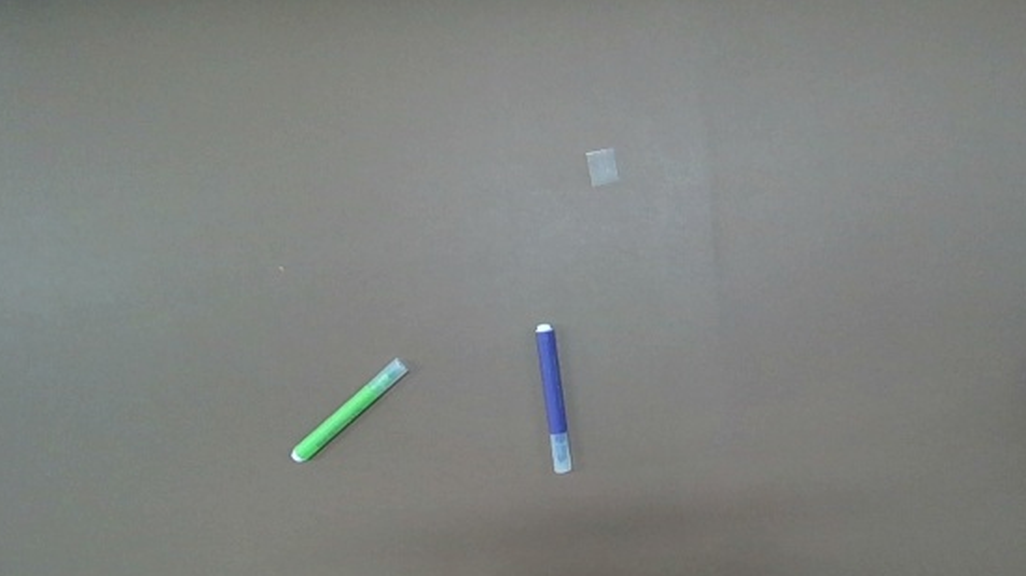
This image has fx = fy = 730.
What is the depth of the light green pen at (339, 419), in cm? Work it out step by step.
Actual span ≈ 13.4 cm
Endpoints: (295, 459), (403, 363)
Span in pixels = √((403 − 295)² + (459 − 363)²) = 144 px
Distance = focal length × actual span / span in pixels = 730 × 13.4 / 144 = 67.9 cm
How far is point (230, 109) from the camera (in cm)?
64.7
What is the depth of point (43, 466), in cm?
68.0
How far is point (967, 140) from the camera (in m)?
0.612
